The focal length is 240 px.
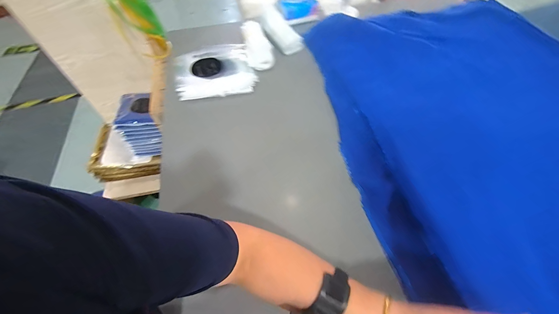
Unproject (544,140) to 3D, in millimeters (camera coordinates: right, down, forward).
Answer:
(553, -34, 505)

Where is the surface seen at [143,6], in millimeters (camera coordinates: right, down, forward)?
(-376, -418, 670)

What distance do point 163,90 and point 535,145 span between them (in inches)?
36.06

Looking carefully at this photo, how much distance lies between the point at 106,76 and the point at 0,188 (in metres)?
0.87

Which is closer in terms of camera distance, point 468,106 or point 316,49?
point 468,106

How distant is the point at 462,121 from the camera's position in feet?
1.77

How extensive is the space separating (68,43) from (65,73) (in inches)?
4.74

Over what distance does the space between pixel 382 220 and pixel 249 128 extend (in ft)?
1.55

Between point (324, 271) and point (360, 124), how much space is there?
368mm

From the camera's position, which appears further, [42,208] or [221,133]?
[221,133]

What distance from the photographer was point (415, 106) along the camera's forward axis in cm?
57.0

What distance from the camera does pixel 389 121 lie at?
0.55m

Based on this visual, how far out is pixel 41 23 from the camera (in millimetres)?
678

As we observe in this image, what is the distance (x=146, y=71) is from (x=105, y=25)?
167mm

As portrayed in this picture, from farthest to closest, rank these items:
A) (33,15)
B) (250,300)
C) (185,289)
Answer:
(33,15) > (250,300) > (185,289)

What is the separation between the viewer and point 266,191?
55.3 centimetres

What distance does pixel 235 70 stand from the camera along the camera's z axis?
28.99 inches

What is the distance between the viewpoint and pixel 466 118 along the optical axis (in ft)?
1.79

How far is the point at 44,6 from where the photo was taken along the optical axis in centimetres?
64.9

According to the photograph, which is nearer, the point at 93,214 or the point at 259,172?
the point at 93,214

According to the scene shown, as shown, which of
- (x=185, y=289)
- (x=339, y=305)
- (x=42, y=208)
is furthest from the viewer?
(x=339, y=305)

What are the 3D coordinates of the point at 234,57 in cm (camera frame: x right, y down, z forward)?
(-14.8, -33.0, 80.4)

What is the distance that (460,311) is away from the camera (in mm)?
267
